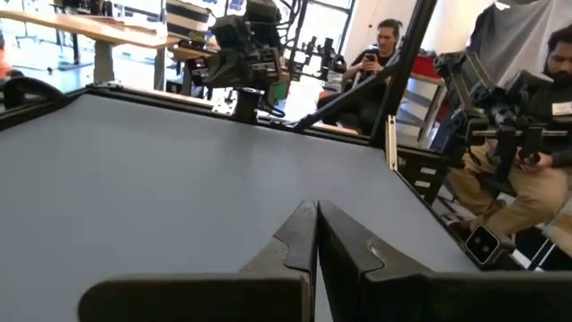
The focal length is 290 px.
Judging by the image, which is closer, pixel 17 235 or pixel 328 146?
pixel 17 235

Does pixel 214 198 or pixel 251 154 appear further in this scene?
pixel 251 154

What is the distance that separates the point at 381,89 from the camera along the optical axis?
2.501 ft

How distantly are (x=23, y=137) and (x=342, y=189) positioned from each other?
1.697 feet

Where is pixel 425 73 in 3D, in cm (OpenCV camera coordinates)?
(95.1, -59.8, 197.0)

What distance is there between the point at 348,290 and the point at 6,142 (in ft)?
1.807

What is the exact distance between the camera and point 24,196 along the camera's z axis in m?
0.332

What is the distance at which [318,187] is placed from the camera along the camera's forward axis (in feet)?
1.661

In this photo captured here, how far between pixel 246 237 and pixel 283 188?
139 mm

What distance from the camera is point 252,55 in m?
0.539

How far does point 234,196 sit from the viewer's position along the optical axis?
1.408ft

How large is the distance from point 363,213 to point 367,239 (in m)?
0.405

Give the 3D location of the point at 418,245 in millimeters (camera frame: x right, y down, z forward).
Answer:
(190, 121, 413)

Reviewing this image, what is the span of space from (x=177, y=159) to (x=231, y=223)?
18.3 centimetres

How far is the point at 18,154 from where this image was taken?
1.320 ft

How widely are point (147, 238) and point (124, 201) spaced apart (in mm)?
77

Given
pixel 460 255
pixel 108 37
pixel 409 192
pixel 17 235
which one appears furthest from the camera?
pixel 108 37

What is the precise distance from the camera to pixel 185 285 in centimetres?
3.5

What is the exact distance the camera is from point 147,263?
0.286m

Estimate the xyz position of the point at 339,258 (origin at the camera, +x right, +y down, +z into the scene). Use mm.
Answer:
(14, 25, 74)

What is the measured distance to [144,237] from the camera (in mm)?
317

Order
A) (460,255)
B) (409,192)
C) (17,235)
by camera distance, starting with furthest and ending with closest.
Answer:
(409,192) > (460,255) > (17,235)
